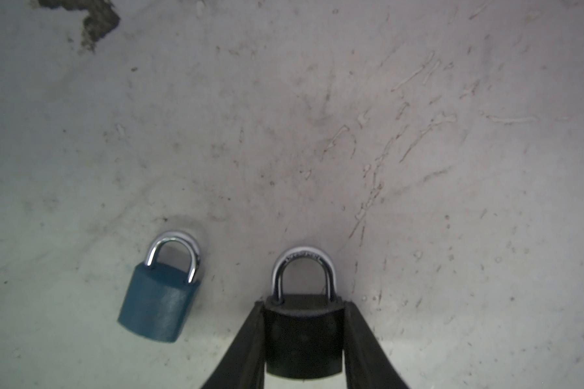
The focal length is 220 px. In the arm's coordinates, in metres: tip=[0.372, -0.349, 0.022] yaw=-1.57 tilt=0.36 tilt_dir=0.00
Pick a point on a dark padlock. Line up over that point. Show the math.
Dark padlock: pixel (304, 319)
Going straight down, the gripper lands at: (304, 317)
Gap right in the picture ≈ 0.000 m
Gap up in the picture ≈ 0.007 m
Picture right, in the arm's axes = (cos(yaw), sin(yaw)) = (cos(-1.57), sin(-1.57)) = (0.001, -1.000)
Picture up, in the arm's axes = (-sin(yaw), cos(yaw)) = (1.000, 0.001)
Move = gap right × picture right + gap up × picture up = 0.000 × (0.001, -1.000) + 0.007 × (1.000, 0.001) = (0.007, 0.000) m
Target = tip + move = (0.372, -0.349) + (0.007, 0.000) = (0.379, -0.349) m
Length of the move = √(0.007² + 0.000²) = 0.007 m
Lined up before moving (within 0.02 m)? 0.007 < 0.02, so yes
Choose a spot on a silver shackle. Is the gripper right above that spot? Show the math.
Silver shackle: pixel (179, 236)
Going straight down, the gripper lands at: (304, 317)
Gap right in the picture ≈ -0.052 m
Gap up in the picture ≈ 0.033 m
Picture right, in the arm's axes = (cos(yaw), sin(yaw)) = (cos(-1.57), sin(-1.57)) = (0.001, -1.000)
Picture up, in the arm's axes = (-sin(yaw), cos(yaw)) = (1.000, 0.001)
Move = gap right × picture right + gap up × picture up = -0.052 × (0.001, -1.000) + 0.033 × (1.000, 0.001) = (0.033, 0.052) m
Target = tip + move = (0.372, -0.349) + (0.033, 0.052) = (0.405, -0.297) m
Length of the move = √(0.033² + 0.052²) = 0.062 m
Lined up (within 0.02 m)? 0.062 ≥ 0.02, so no
